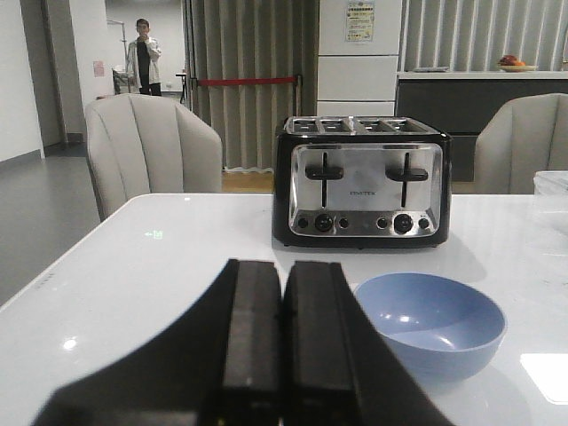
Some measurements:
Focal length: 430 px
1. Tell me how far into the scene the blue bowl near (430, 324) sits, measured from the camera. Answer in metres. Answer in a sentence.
I'd estimate 0.452m.
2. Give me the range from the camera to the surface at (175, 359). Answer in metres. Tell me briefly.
0.072m, roughly.
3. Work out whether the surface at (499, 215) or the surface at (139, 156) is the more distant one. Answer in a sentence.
The farther one is the surface at (139, 156).
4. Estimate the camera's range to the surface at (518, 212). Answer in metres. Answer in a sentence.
It's roughly 0.822m from the lens.
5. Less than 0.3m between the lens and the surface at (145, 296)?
no
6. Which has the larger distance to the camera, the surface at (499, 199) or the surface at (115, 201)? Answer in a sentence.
The surface at (115, 201) is further away.
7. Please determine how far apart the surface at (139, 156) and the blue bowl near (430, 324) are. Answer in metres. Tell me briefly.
Approximately 1.326m.
